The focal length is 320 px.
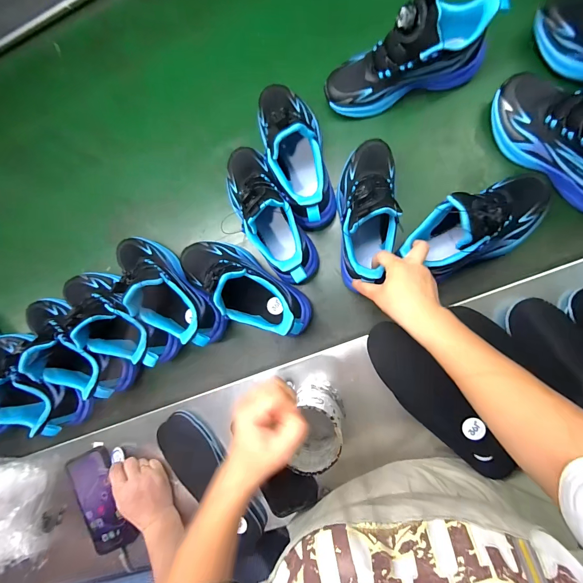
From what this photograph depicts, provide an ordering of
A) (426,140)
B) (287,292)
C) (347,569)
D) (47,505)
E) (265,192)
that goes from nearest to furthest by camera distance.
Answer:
(347,569)
(265,192)
(287,292)
(426,140)
(47,505)

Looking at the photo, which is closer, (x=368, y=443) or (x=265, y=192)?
(x=265, y=192)

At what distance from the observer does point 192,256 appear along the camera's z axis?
520mm

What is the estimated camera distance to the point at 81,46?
2.107ft

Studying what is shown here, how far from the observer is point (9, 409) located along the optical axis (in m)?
0.532

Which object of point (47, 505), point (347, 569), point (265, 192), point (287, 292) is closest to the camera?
point (347, 569)

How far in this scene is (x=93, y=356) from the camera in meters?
0.503

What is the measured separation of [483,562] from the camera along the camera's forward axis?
0.619 ft

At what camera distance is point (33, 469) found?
1.897 ft

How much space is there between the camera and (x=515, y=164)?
0.481 m

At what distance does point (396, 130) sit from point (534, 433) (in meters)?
0.477

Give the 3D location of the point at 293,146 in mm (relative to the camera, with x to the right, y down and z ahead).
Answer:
(3, -242, 534)

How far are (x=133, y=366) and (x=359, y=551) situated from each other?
0.466m

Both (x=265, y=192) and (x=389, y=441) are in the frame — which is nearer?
(x=265, y=192)

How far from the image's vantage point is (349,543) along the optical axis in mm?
227

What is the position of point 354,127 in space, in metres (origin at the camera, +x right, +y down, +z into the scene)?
(0.109, -0.282, 0.550)

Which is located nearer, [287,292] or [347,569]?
[347,569]

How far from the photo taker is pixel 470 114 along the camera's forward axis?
507 millimetres

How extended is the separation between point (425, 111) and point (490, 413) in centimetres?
46.9

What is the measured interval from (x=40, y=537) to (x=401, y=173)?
3.025ft

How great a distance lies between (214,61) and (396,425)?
73.1 cm

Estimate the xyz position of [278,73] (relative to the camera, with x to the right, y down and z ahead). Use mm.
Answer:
(-22, -387, 567)

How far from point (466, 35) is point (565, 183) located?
0.798 ft
